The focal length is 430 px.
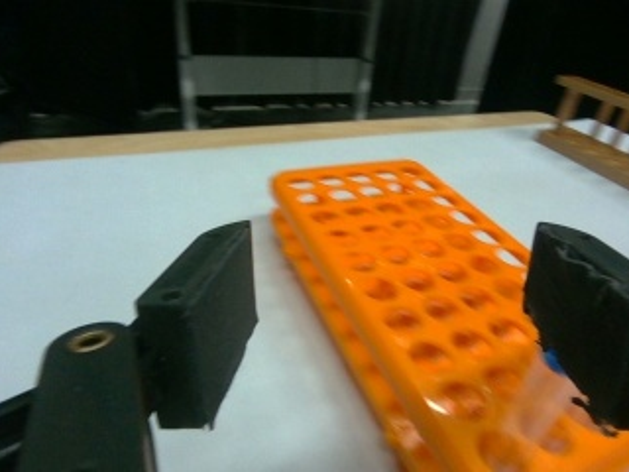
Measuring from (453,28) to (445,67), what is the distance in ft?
0.735

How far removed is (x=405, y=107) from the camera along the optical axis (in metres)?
2.586

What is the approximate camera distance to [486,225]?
10.52 inches

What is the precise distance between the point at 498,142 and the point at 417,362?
1.450ft

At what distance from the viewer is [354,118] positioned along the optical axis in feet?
6.530

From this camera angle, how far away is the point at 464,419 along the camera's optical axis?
6.06 inches

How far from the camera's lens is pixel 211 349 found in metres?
0.075

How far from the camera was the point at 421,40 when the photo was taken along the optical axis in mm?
2402

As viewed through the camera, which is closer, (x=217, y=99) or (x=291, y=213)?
(x=291, y=213)

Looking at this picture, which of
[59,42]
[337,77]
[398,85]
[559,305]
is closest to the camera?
[559,305]

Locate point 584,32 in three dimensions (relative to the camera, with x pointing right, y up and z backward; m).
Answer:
(0.777, 0.586, -1.155)

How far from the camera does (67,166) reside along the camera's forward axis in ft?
1.262

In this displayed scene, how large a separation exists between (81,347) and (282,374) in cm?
16.7

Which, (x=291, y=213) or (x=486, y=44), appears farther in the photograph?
(x=486, y=44)

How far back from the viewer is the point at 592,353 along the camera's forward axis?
74 millimetres

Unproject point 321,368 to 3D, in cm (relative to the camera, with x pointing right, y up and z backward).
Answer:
(0.4, -7.1, -22.7)

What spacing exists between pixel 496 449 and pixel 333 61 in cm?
187.9
